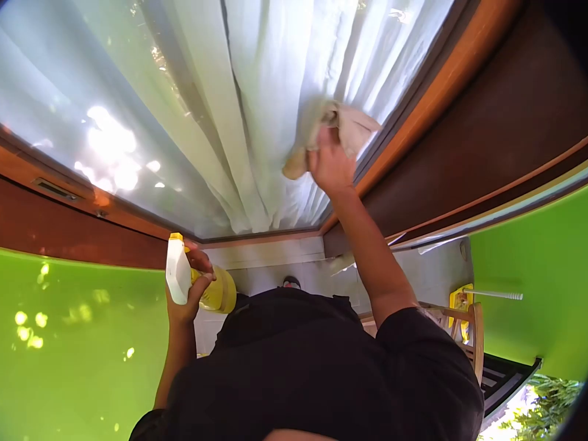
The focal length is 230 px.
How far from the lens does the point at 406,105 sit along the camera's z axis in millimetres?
287

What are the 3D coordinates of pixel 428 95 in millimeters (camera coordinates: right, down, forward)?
(189, -171, 236)

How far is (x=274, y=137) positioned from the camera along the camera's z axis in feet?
1.243

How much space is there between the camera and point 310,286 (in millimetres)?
1280

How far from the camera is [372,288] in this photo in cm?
36.6

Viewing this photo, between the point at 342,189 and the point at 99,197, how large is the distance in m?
0.557

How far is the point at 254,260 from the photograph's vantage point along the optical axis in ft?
4.253

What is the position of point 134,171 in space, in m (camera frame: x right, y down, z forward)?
(-0.439, -0.143, 0.509)

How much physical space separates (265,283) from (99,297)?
893 millimetres

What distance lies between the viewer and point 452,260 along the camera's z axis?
1.413 m

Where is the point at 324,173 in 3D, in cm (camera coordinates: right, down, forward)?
(5.4, -8.2, 39.1)

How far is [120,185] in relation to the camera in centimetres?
46.5

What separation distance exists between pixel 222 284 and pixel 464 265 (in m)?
1.767

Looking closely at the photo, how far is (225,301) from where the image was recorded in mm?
398

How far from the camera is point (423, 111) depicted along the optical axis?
0.273 meters
